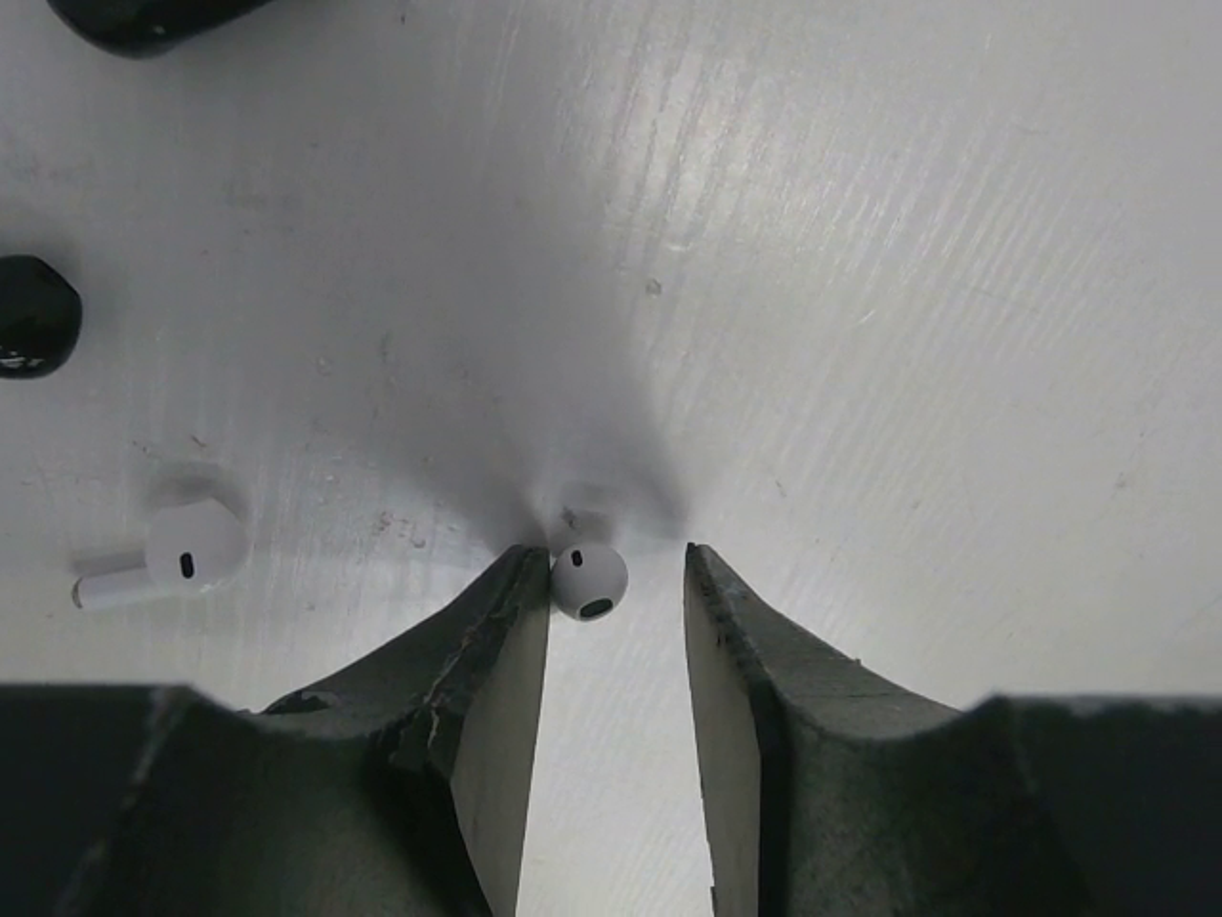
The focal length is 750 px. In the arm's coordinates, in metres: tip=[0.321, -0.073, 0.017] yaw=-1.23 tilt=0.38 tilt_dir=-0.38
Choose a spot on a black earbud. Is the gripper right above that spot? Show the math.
Black earbud: at (41, 304)
Where the gripper would land: (612, 556)
Gap right in the image ≈ -0.078 m
Gap up in the image ≈ 0.063 m
Image right, in the arm's axes = (cos(yaw), sin(yaw)) = (cos(-1.23), sin(-1.23)) = (0.334, -0.942)
Image up, in the arm's axes = (-sin(yaw), cos(yaw)) = (0.942, 0.334)
Move = gap right * image right + gap up * image up = -0.078 * (0.334, -0.942) + 0.063 * (0.942, 0.334) = (0.033, 0.095) m
Goal = tip + move = (0.321, -0.073) + (0.033, 0.095) = (0.354, 0.022) m
Length of the move = sqrt(0.033^2 + 0.095^2) = 0.101 m
Lined up (within 0.02 m)? 0.101 >= 0.02, so no
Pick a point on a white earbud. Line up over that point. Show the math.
White earbud: at (197, 549)
Where the gripper would land: (612, 556)
Gap right in the image ≈ -0.070 m
Gap up in the image ≈ 0.021 m
Image right, in the arm's axes = (cos(yaw), sin(yaw)) = (cos(-1.23), sin(-1.23)) = (0.334, -0.942)
Image up, in the arm's axes = (-sin(yaw), cos(yaw)) = (0.942, 0.334)
Move = gap right * image right + gap up * image up = -0.070 * (0.334, -0.942) + 0.021 * (0.942, 0.334) = (-0.004, 0.073) m
Goal = tip + move = (0.321, -0.073) + (-0.004, 0.073) = (0.317, 0.000) m
Length of the move = sqrt((-0.004)^2 + 0.073^2) = 0.073 m
Lined up before the move (within 0.02 m)? 0.073 >= 0.02, so no
